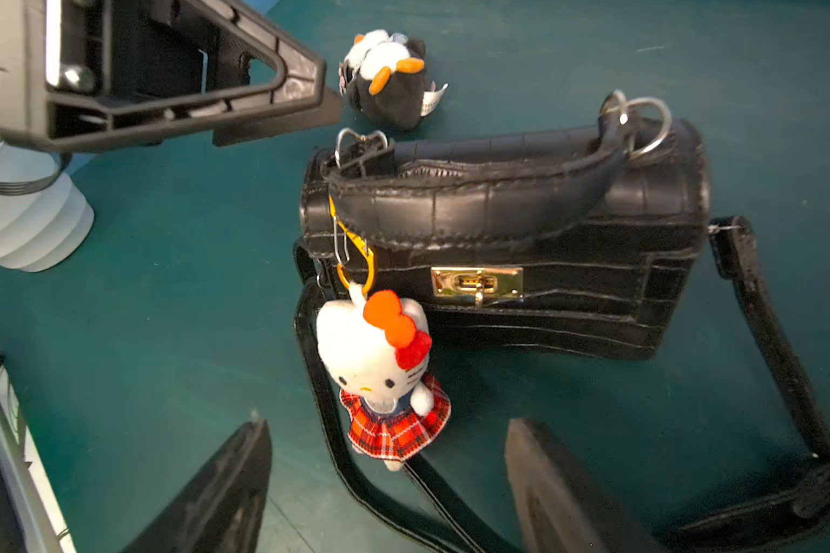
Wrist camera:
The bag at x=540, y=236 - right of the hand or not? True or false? true
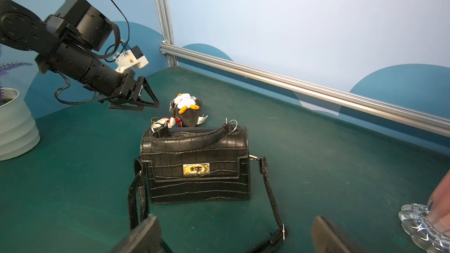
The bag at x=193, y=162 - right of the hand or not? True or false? false
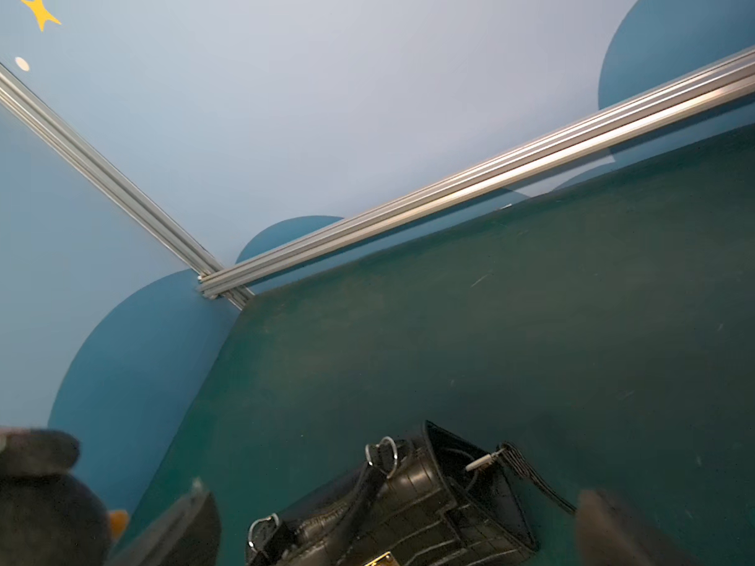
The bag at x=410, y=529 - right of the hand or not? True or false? true
